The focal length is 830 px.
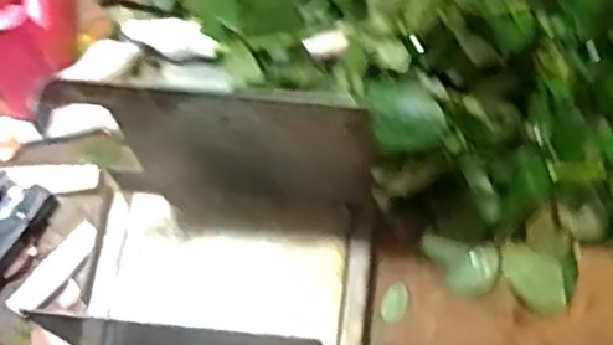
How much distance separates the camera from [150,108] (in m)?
0.565

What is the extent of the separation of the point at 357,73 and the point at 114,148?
230 mm

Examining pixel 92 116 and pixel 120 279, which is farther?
pixel 92 116

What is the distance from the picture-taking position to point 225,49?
2.384ft

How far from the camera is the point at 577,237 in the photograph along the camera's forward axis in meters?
0.636

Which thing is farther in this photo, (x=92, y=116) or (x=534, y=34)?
(x=92, y=116)

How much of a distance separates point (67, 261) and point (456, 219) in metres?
0.318

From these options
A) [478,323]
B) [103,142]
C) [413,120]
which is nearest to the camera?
[413,120]

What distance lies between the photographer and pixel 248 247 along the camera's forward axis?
0.672 m

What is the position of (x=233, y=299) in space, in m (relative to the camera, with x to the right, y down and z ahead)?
(-0.057, 0.102, 0.663)

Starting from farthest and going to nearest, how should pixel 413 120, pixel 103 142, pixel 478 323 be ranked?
pixel 103 142, pixel 478 323, pixel 413 120

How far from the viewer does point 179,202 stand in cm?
69.2

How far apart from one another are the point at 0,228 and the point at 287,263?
9.03 inches

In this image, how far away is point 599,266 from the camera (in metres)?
0.662

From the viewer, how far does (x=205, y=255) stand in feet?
2.210

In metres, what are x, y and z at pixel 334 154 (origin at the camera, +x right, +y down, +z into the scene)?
(0.021, -0.012, 0.587)

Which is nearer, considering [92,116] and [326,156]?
[326,156]

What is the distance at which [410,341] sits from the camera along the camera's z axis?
0.631m

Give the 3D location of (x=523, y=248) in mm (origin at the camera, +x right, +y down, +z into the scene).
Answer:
(174, 61, 647)

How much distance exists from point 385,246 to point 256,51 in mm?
200

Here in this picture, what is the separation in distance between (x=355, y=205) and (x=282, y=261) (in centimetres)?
7.4

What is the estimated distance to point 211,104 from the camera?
55.1 cm

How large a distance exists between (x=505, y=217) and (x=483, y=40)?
14.5 centimetres
